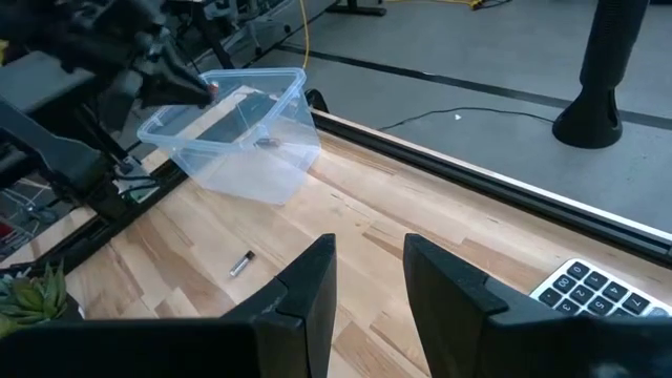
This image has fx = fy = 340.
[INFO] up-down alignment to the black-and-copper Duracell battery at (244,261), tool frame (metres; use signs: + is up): -0.22
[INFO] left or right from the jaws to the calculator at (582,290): right
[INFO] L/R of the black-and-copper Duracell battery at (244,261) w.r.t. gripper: left
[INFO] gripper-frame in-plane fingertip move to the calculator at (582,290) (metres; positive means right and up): (0.23, -0.15)
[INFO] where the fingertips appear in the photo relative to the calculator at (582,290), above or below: above
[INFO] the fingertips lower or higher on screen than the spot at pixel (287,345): higher
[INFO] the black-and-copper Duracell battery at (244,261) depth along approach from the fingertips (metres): 0.33
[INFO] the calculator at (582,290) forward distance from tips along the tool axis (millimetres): 182
